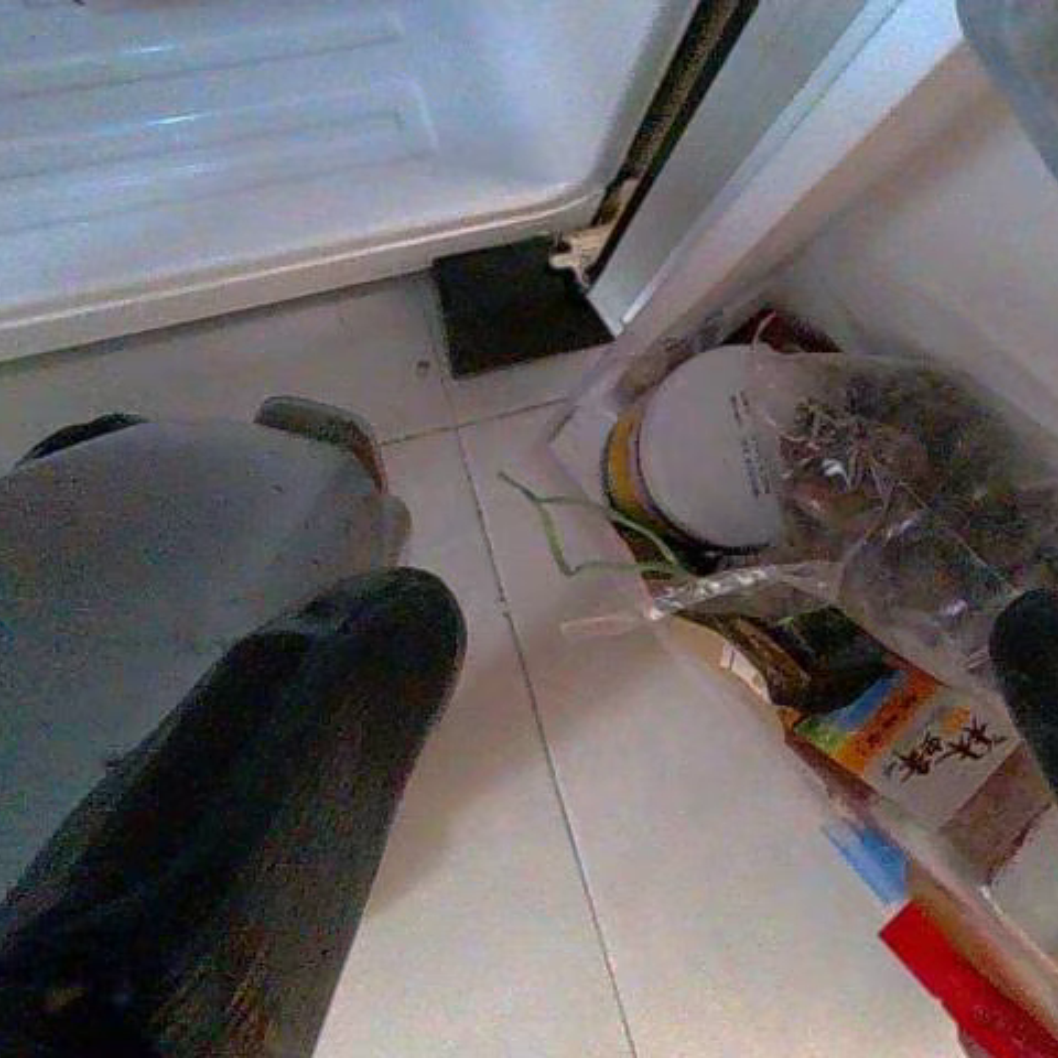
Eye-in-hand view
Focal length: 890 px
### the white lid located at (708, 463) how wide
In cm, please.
I'd say 5.6 centimeters.

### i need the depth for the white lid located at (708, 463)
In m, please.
Its depth is about 0.355 meters.

